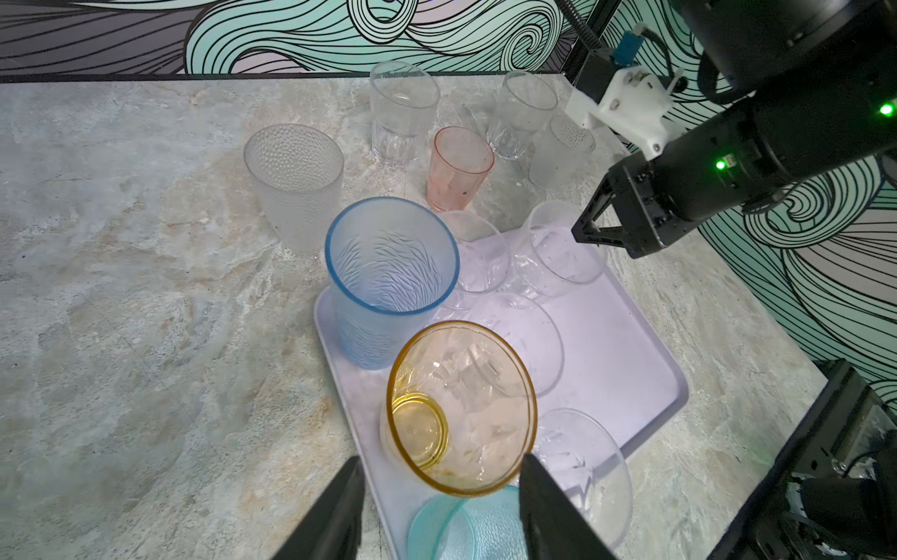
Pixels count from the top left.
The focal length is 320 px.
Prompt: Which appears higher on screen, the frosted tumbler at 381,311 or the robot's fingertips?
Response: the frosted tumbler at 381,311

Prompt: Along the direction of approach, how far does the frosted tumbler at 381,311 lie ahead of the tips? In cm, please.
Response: 9.0 centimetres

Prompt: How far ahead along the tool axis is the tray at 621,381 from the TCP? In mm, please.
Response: 221 millimetres

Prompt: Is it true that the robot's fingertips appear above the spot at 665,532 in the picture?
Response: yes

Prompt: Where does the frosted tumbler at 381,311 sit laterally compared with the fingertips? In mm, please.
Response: left: 32 millimetres

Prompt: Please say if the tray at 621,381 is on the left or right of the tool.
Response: right

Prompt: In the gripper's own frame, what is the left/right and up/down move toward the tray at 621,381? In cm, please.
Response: right: 21.5 centimetres and down: 17.2 centimetres

